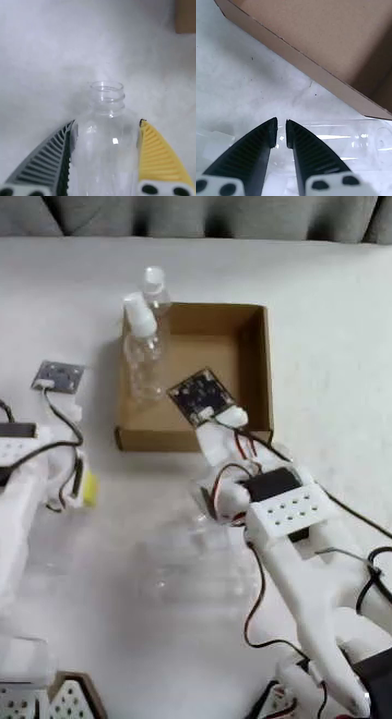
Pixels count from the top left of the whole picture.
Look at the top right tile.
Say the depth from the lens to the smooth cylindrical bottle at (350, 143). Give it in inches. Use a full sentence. The smooth cylindrical bottle at (350, 143) is at a depth of 7.4 in.
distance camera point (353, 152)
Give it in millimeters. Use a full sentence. The distance from the camera to point (353, 152) is 187 mm.
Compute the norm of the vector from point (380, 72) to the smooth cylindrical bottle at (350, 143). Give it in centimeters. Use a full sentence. A straight line from point (380, 72) to the smooth cylindrical bottle at (350, 143) would be 7.6 cm long.
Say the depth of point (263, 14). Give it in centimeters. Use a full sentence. In this image, the depth of point (263, 14) is roughly 17.1 cm.
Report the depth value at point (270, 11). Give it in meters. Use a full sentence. The distance between the lens and point (270, 11) is 0.171 m.
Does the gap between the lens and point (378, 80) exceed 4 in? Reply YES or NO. YES.
